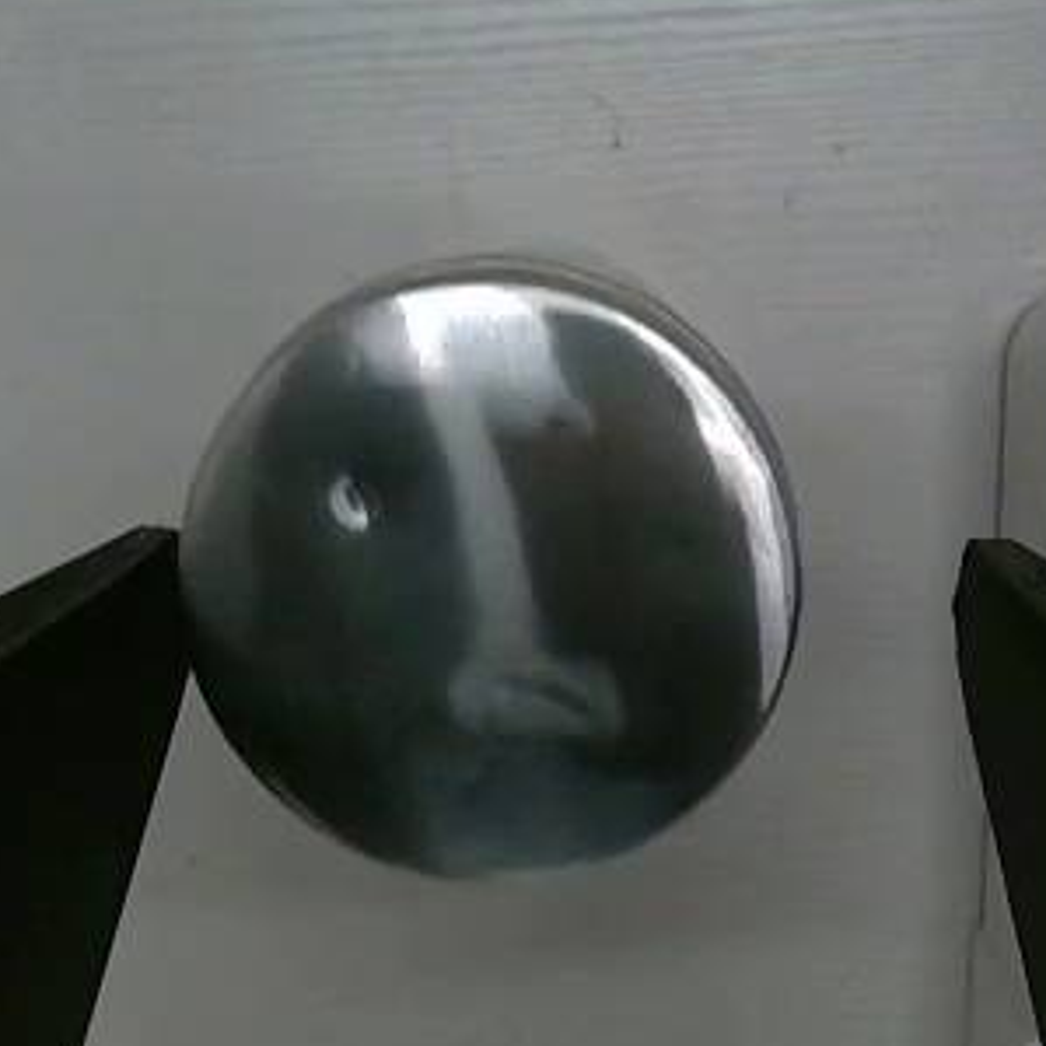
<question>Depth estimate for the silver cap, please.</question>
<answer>~0.123 m</answer>
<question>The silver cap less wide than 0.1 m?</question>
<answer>yep</answer>
